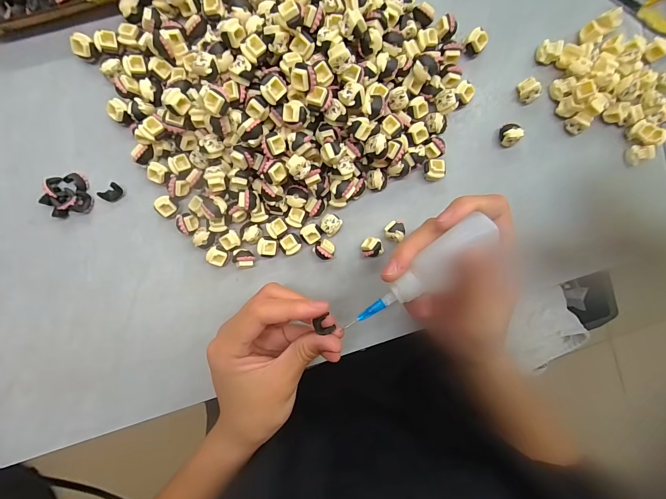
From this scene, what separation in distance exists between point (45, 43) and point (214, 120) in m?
0.143

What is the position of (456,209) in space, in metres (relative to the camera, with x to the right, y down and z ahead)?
(0.071, -0.023, 0.184)

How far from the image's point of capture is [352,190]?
0.762ft

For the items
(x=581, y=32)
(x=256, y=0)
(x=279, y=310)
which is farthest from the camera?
(x=581, y=32)

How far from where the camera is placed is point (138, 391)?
26.9cm

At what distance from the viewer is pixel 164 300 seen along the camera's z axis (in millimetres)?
259

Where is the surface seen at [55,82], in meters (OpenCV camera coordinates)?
(-0.203, -0.122, 0.236)

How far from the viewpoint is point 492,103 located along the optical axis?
0.831ft

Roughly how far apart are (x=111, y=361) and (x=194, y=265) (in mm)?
107

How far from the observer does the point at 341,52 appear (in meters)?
0.195

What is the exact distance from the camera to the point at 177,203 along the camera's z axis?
245 mm

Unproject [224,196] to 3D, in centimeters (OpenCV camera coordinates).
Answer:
(-8.1, -4.0, 24.2)

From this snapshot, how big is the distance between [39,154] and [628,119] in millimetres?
451

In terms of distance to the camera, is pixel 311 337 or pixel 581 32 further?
pixel 581 32

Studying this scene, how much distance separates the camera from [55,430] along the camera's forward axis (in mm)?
268

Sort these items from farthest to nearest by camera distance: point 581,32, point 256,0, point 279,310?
point 581,32
point 256,0
point 279,310

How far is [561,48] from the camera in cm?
23.8

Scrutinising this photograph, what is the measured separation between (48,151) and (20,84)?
0.049 metres

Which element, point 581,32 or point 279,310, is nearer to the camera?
point 279,310

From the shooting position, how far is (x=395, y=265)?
0.606ft

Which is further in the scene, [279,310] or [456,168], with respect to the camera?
[456,168]

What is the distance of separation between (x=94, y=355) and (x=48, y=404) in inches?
2.25

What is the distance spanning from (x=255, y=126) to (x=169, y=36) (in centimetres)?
9.3
